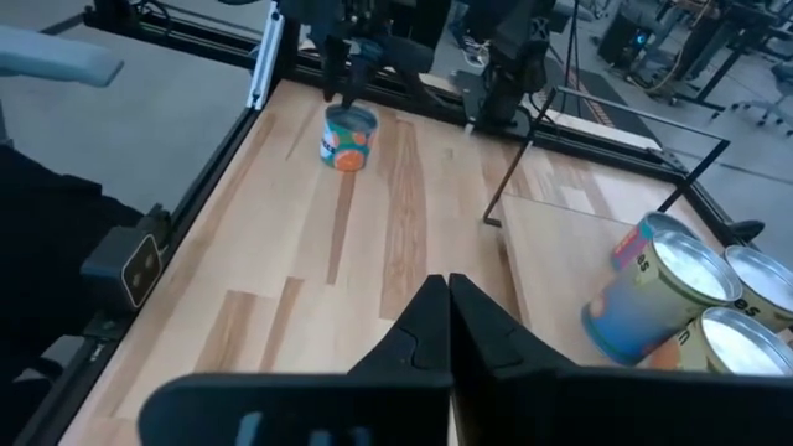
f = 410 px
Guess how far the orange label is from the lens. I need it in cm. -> roughly 47.1cm
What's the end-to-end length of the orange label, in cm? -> roughly 8.5cm
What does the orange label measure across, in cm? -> roughly 6.0cm
